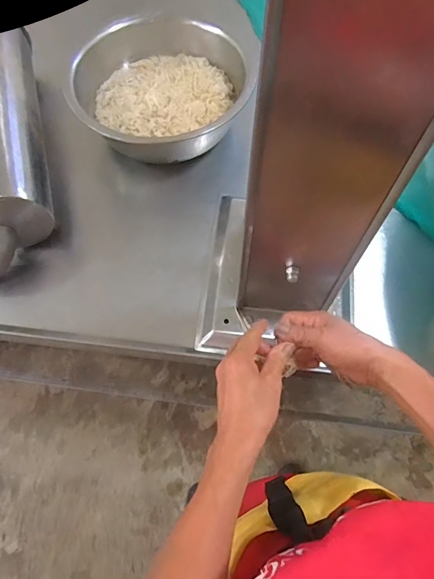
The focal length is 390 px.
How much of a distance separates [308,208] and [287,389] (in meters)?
0.884

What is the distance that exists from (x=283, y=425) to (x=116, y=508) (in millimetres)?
586

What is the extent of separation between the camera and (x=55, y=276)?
717 millimetres

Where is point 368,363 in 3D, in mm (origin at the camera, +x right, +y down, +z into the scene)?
(167, 82, 432)

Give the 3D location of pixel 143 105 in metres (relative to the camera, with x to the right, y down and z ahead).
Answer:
(-0.142, -0.356, 0.757)

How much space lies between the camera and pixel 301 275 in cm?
60.5

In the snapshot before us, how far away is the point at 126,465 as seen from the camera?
1.260m

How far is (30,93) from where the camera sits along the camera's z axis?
741 millimetres

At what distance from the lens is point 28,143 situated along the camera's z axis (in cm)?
66.7

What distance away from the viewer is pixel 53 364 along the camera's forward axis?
139.9cm

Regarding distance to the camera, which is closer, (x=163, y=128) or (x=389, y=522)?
(x=389, y=522)

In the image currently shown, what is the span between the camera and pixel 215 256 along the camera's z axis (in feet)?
2.181

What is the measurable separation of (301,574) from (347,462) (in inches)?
44.40

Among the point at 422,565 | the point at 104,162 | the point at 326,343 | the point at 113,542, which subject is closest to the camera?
the point at 422,565

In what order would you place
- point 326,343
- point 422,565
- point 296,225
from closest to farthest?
1. point 422,565
2. point 326,343
3. point 296,225

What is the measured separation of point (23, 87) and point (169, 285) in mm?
457

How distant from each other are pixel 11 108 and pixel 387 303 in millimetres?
733

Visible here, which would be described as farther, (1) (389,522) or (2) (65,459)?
(2) (65,459)

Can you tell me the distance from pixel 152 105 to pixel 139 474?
1.075 meters

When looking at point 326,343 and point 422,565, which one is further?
point 326,343

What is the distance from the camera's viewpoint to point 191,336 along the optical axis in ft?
2.031

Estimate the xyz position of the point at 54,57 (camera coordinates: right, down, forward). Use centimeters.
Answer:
(-34.6, -49.4, 83.4)

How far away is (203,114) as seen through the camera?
2.456ft
